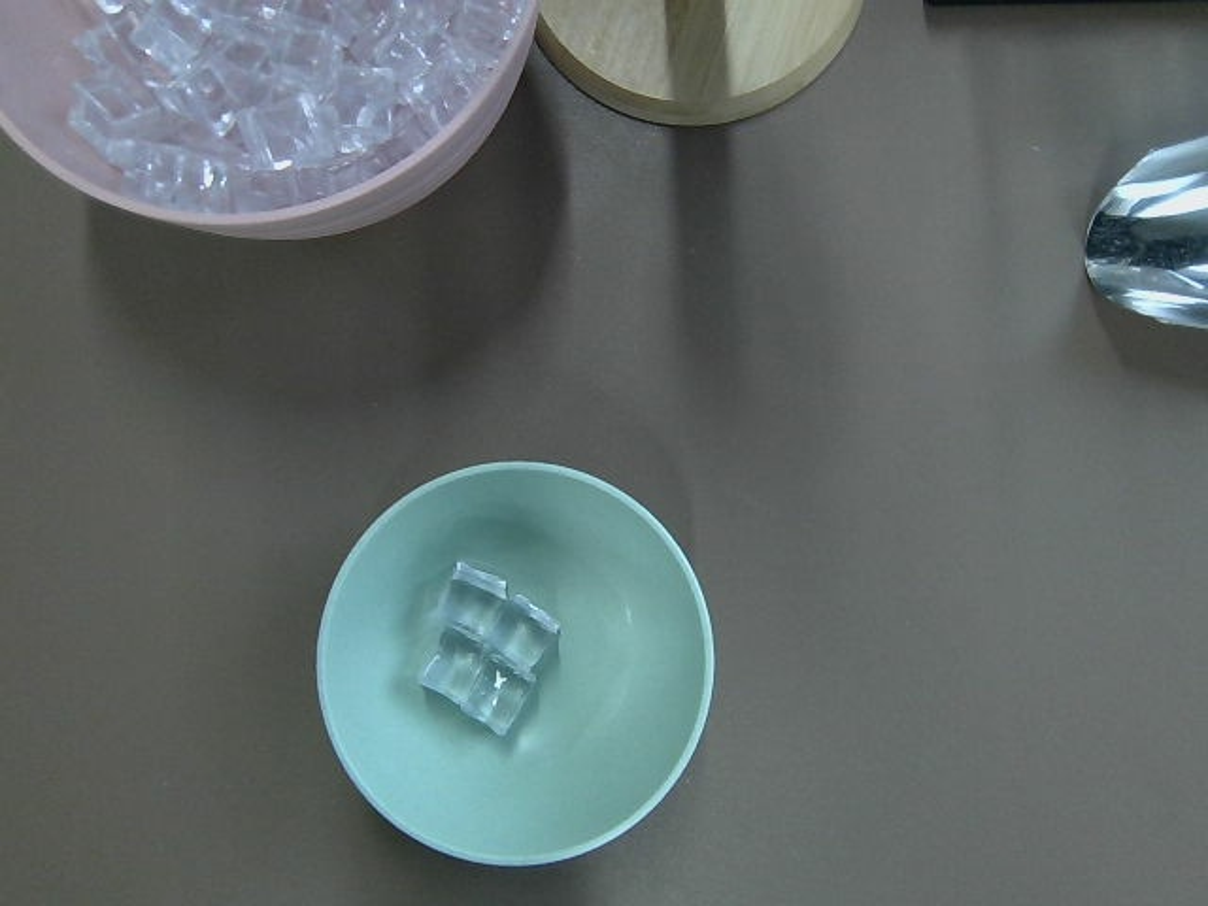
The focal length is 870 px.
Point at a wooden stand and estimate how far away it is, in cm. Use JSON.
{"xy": [699, 46], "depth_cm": 36.3}
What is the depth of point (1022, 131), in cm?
36.9
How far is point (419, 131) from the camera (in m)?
0.301
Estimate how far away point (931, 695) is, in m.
0.349
